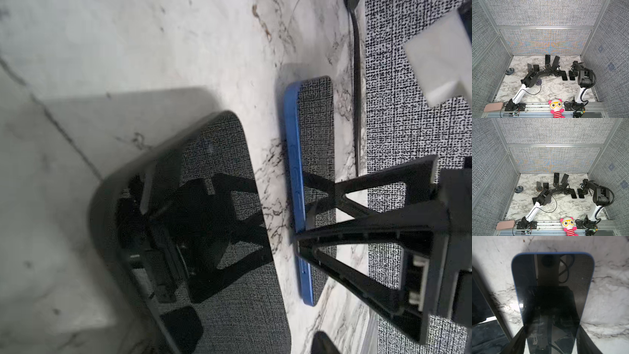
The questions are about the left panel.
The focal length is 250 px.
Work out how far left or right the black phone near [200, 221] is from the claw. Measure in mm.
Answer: 15 mm left, more or less.
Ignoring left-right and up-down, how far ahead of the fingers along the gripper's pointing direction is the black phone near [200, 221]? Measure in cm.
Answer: The black phone near [200, 221]: 1.5 cm.
